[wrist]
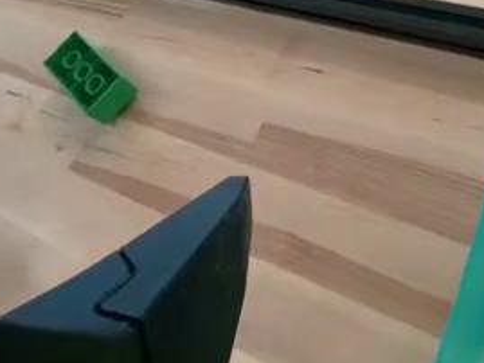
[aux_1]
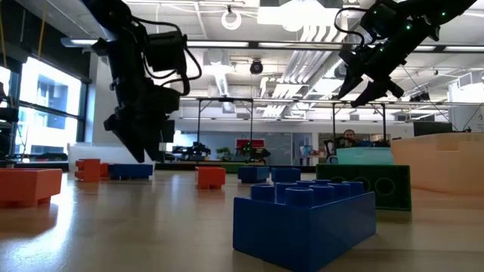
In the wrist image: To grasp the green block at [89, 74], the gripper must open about 1.2 inches.
